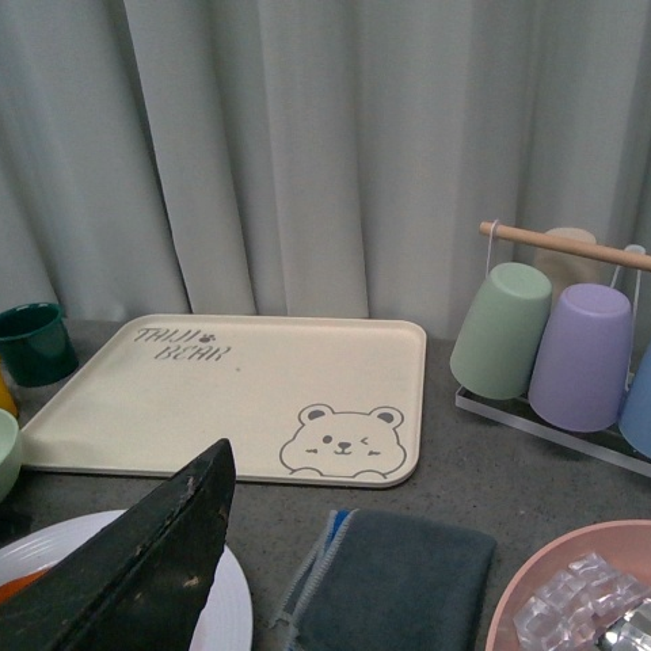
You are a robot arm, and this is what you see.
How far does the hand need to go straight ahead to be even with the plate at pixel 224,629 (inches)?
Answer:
Ignoring sideways offset, the plate at pixel 224,629 is ahead of the fingertips along the gripper's pointing direction by 4.9 inches.
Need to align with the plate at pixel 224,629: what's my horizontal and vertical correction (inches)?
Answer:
Aiming the tool tip at the plate at pixel 224,629 without moving forward requires 4.8 inches to the left and 10.5 inches down.
